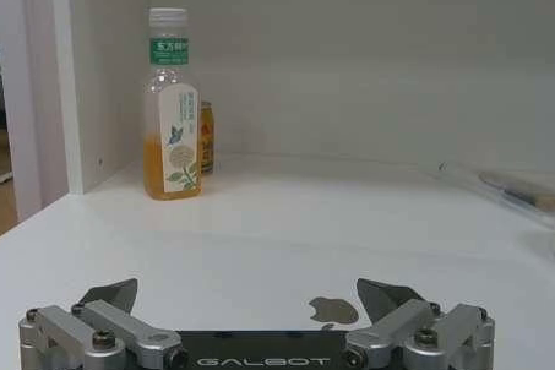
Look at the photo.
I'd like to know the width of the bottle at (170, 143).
Approx. 59 mm.
